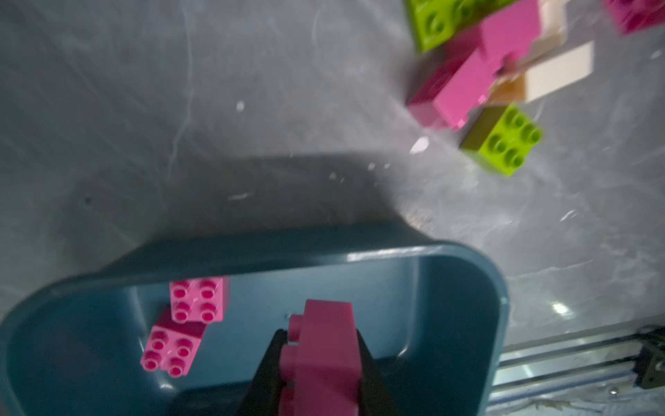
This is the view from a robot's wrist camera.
Depth of the magenta lego at x=324, y=346 from the viewer in centimetres?
Answer:
7.4 cm
Depth of the spot at x=436, y=150 from the viewer in centimetres?
Answer:
16.1 cm
Depth of the spot at x=586, y=144 from the viewer in centimetres?
Answer:
17.6 cm
Depth of the spot at x=402, y=247 from the viewer in centimetres?
Answer:
10.3 cm
Depth of the spot at x=555, y=170 from the viewer in centimetres?
Answer:
17.9 cm
Depth of the spot at x=494, y=140 from the viewer in centimetres?
Answer:
14.3 cm
How far from the camera would you say the spot at x=88, y=144 is in centimetres?
Answer:
13.5 cm
